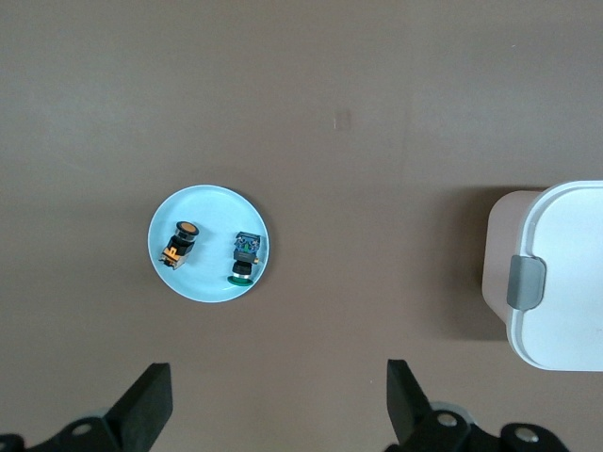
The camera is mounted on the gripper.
Check whether the width of the light blue plate is under 300 mm. Answer yes or no. yes
Find the distance between the light blue plate and the camera. Answer in millimetres. A rough figure will do. Leave out the unit. 560
